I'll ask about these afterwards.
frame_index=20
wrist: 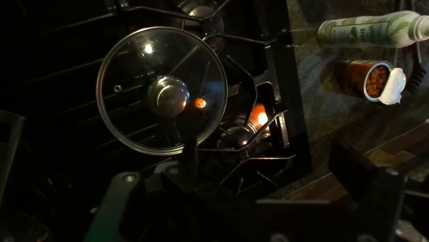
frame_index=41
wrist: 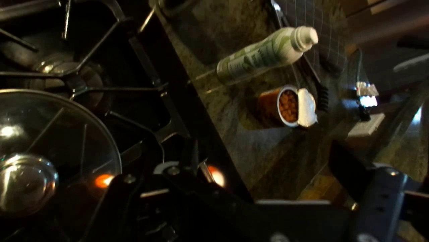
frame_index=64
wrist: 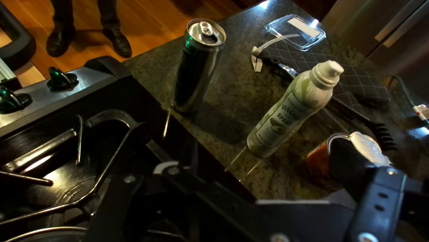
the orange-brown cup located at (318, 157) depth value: 44 cm
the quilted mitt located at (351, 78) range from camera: 62 cm
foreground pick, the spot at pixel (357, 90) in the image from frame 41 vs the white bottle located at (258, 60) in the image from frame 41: the white bottle located at (258, 60) in the image from frame 41
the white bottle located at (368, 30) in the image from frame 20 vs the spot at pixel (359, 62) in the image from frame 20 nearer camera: the white bottle located at (368, 30) in the image from frame 20
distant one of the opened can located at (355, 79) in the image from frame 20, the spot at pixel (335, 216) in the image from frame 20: the opened can located at (355, 79) in the image from frame 20
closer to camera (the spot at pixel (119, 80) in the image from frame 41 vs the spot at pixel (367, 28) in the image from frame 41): the spot at pixel (119, 80) in the image from frame 41
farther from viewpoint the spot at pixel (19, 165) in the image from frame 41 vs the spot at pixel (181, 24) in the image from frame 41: the spot at pixel (181, 24) in the image from frame 41
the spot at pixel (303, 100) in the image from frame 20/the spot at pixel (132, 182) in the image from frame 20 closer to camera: the spot at pixel (132, 182) in the image from frame 20
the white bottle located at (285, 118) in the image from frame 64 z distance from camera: 35 cm
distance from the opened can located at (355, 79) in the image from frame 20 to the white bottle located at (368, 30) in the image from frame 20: 16 cm
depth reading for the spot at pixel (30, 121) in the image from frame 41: 27 cm
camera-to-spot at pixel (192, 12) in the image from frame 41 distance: 48 cm
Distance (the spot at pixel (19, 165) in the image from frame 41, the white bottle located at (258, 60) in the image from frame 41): 34 cm
